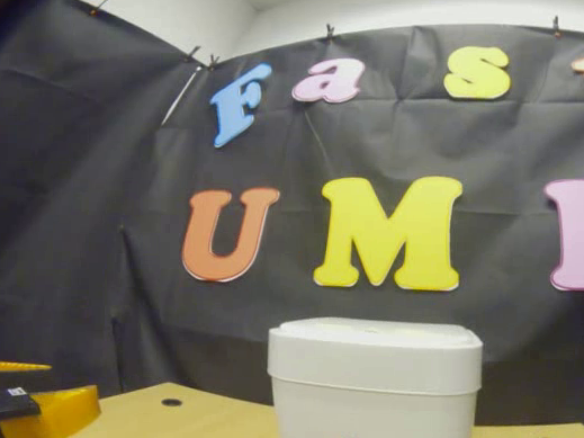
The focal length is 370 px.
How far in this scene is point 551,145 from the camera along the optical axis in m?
0.69

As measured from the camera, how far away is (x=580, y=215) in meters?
0.59

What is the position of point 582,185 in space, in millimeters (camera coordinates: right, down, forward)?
(618, -120, 607)

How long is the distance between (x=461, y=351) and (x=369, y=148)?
29.87 inches

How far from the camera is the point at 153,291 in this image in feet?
3.56

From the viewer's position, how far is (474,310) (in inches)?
26.05

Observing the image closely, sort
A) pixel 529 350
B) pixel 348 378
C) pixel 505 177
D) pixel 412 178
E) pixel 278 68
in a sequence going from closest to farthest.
pixel 348 378
pixel 529 350
pixel 505 177
pixel 412 178
pixel 278 68

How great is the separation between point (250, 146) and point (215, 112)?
298mm

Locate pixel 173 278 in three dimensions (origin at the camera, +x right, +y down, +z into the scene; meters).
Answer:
(-0.380, 0.176, 1.064)

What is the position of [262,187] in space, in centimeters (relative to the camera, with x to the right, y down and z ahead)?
(-8.8, -10.1, 102.8)

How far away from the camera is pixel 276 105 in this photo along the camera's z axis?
1.13 m

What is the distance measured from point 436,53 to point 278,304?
0.94 metres

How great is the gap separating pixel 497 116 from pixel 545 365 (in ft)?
2.33

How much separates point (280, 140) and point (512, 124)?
2.111ft

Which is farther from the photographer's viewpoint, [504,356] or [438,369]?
[504,356]

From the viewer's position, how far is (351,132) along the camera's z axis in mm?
959

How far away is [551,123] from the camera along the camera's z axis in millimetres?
707

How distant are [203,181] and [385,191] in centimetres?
60.2

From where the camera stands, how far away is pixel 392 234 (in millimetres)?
806

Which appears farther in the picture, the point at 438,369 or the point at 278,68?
the point at 278,68

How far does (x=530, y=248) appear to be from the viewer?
0.64 m

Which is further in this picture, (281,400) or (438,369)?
(281,400)

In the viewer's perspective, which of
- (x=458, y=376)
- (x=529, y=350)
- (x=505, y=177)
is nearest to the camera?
(x=458, y=376)
